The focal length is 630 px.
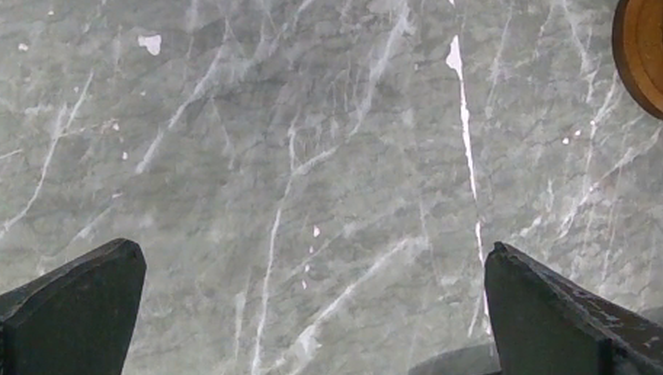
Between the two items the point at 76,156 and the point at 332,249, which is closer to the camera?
the point at 76,156

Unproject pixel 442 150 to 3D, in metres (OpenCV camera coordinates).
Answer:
(0.067, -0.022, 0.378)

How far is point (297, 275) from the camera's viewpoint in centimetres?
35.2

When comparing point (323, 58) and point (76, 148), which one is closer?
point (76, 148)

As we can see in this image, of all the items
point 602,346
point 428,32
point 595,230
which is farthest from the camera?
point 595,230

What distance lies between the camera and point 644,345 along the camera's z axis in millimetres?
86

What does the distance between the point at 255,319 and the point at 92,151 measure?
12.4 cm

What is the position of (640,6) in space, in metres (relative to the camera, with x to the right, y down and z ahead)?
(0.203, -0.119, 0.407)

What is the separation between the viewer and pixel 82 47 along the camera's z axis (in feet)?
1.07

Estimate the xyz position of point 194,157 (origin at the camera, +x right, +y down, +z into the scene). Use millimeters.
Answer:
(-74, -16, 340)

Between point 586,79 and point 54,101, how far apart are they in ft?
1.06

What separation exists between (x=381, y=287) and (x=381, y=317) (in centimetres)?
1.8

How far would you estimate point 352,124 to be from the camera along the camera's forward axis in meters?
0.36

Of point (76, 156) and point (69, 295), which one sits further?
point (76, 156)

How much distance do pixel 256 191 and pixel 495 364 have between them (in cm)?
17.9

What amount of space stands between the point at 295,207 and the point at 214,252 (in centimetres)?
5.1

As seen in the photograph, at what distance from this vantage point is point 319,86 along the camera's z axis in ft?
1.18

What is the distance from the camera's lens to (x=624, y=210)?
0.41 metres

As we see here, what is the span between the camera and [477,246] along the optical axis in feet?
1.25

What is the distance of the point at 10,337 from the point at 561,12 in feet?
1.29

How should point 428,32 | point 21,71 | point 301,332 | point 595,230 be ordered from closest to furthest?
1. point 21,71
2. point 301,332
3. point 428,32
4. point 595,230

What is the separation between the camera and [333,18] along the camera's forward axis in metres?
0.36

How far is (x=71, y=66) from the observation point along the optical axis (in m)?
0.33
